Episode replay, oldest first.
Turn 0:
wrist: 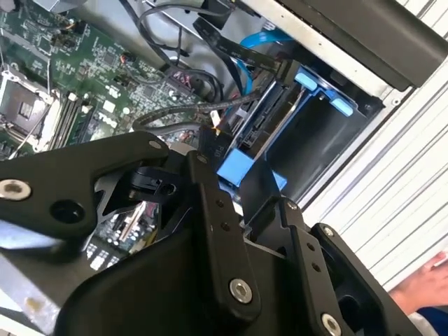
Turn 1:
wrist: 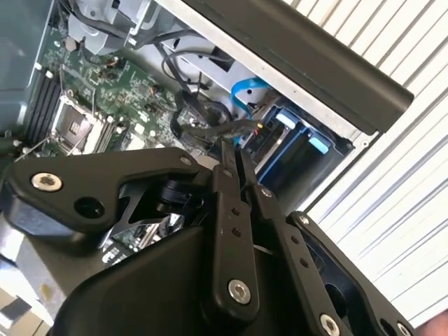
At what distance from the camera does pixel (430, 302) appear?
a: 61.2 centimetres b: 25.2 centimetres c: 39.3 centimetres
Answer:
c
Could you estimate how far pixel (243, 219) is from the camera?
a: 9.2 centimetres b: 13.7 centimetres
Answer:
a
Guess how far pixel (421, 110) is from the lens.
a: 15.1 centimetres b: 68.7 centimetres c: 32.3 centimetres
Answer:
c
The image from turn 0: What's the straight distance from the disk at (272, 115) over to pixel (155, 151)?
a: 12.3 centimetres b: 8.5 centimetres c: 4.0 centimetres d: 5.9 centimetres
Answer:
a
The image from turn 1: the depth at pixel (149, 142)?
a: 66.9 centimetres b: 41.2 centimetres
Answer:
b
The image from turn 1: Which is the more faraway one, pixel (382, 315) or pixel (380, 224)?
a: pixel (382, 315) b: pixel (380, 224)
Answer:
b
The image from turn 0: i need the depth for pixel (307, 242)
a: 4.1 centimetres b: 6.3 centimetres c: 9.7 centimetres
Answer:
c
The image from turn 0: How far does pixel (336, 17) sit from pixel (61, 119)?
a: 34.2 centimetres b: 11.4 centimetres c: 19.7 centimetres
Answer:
a
